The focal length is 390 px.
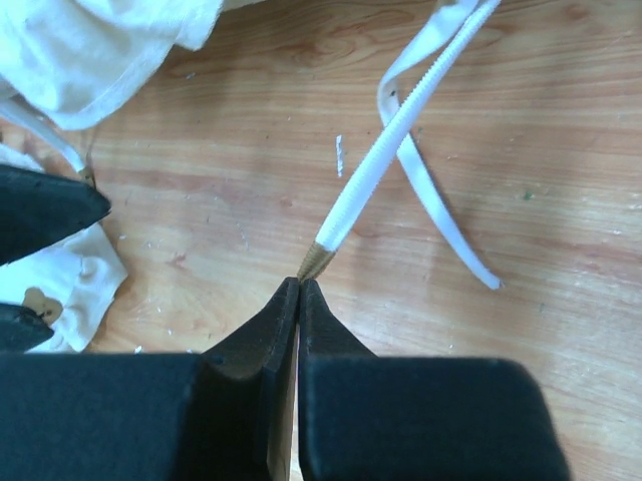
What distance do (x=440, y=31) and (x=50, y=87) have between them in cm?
22.2

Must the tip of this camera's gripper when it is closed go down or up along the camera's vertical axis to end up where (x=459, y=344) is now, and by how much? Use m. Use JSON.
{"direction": "down", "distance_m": 0.036}

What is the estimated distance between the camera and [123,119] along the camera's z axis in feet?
1.16

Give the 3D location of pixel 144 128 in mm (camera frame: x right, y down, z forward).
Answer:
(-151, -95, 337)

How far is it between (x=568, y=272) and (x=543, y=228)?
2.3cm

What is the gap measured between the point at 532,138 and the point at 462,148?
0.03m

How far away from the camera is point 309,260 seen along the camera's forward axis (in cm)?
15.0

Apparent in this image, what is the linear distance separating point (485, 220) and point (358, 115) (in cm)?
9.7

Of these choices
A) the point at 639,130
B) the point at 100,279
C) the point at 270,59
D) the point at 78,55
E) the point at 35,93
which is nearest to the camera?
the point at 639,130

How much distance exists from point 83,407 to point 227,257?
0.26 meters

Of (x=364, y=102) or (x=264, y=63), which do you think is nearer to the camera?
(x=364, y=102)

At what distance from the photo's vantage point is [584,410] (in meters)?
0.17

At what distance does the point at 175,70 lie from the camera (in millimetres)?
321

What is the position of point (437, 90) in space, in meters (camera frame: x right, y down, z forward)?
(0.066, -0.081, 0.214)

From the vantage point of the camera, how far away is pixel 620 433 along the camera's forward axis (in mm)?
168

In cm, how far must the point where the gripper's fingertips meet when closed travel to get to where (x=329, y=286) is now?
9.4

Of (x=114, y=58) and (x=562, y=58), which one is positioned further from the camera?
(x=114, y=58)

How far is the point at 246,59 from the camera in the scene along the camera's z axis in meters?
0.28

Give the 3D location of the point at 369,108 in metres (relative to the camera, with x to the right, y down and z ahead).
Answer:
(0.031, -0.077, 0.233)

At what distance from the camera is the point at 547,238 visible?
0.607ft

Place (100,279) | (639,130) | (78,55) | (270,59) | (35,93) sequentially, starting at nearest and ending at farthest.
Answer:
(639,130)
(78,55)
(35,93)
(270,59)
(100,279)

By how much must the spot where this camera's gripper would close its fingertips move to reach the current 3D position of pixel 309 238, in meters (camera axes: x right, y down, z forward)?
(0.001, -0.019, 0.101)

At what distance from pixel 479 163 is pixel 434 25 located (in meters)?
0.08

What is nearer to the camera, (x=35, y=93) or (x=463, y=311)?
(x=463, y=311)

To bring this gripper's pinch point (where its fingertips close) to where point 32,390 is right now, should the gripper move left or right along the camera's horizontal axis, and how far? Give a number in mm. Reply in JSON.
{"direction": "left", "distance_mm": 17}

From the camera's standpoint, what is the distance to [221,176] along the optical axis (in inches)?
11.45

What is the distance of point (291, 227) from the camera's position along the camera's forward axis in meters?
0.26
